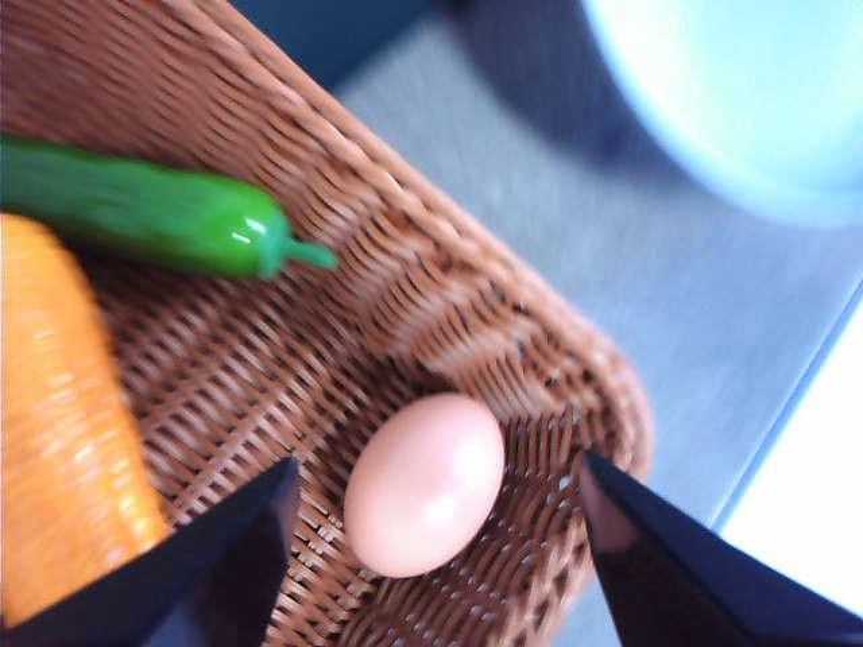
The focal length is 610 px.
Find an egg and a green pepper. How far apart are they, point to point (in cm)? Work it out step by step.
Egg: at (424, 484), depth ≈ 17.9 cm
Green pepper: at (190, 221), depth ≈ 18.0 cm
Gap in the image plane ≈ 10.3 cm
Depth gap = 18.0 - 17.9 = 0.1 cm
Distance = √(gap in the image plane² + depth gap²) = √(10.3² + 0.1²) = 10.3 cm
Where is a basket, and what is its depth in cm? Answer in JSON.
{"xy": [247, 374], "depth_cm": 21.0}
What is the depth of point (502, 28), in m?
0.27
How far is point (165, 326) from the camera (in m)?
0.20
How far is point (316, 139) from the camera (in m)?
0.18
